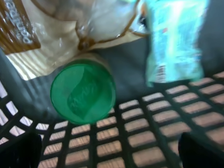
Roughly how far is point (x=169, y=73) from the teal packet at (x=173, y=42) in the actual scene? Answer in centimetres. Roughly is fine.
4
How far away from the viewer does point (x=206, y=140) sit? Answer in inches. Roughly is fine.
5
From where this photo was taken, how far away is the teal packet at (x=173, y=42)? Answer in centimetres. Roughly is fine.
20
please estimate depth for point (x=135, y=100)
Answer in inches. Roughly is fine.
9
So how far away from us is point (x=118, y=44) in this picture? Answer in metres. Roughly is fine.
0.21
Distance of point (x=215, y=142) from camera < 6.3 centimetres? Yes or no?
no
